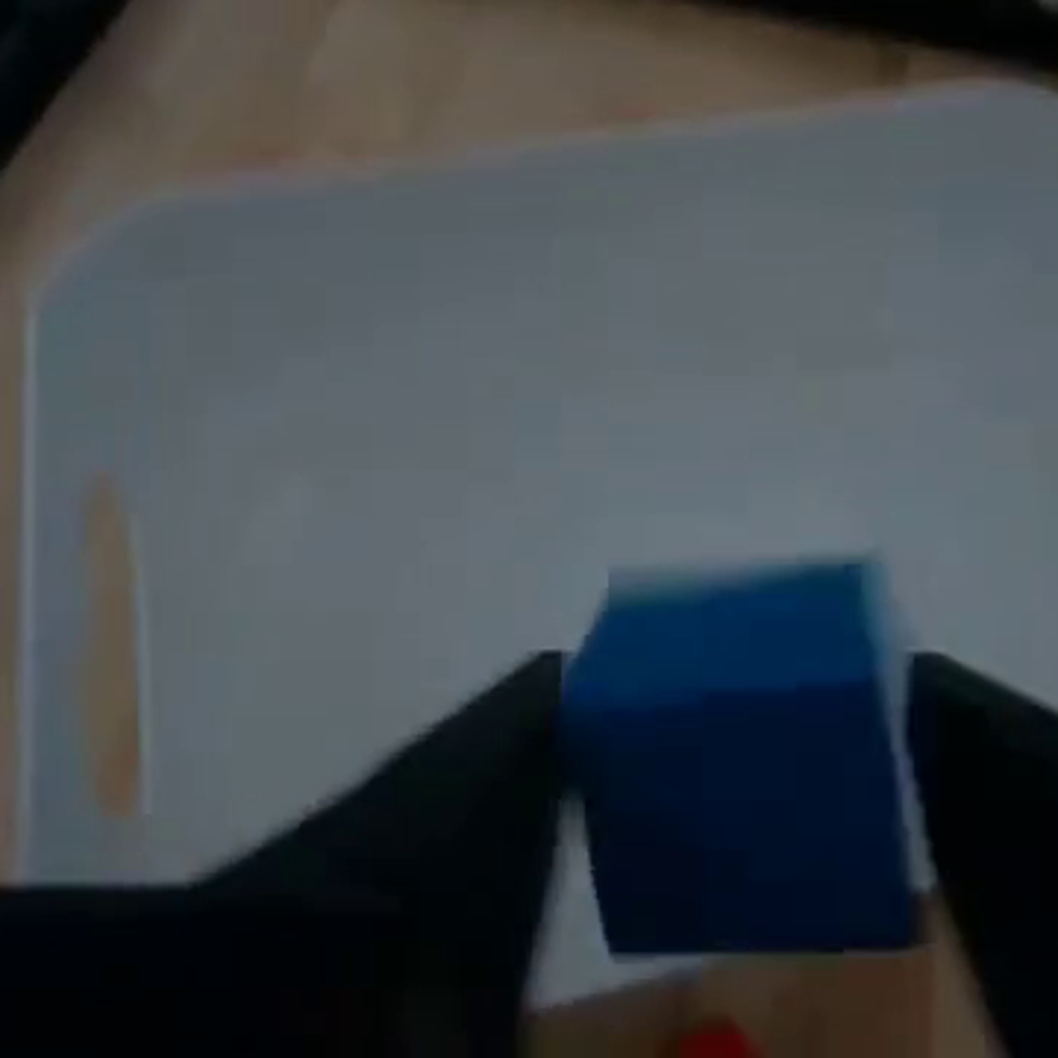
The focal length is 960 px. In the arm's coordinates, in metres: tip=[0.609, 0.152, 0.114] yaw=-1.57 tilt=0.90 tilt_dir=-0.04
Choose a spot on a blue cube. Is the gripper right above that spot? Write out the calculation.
Blue cube: at (739, 756)
Spot straight below the gripper: (750, 704)
Error right in the picture ≈ -0.003 m
Error up in the picture ≈ -0.012 m
Picture right, in the arm's axes = (cos(yaw), sin(yaw)) = (cos(-1.57), sin(-1.57)) = (0.001, -1.000)
Picture up, in the arm's axes = (-sin(yaw), cos(yaw)) = (1.000, 0.001)
Move = error right * picture right + error up * picture up = -0.003 * (0.001, -1.000) + (-0.012) * (1.000, 0.001) = (-0.012, 0.003) m
New position = tip + move = (0.609, 0.152) + (-0.012, 0.003) = (0.597, 0.155) m
Length of the move = sqrt((-0.012)^2 + 0.003^2) = 0.012 m
Lined up (within 0.02 m)? 0.012 < 0.02, so yes
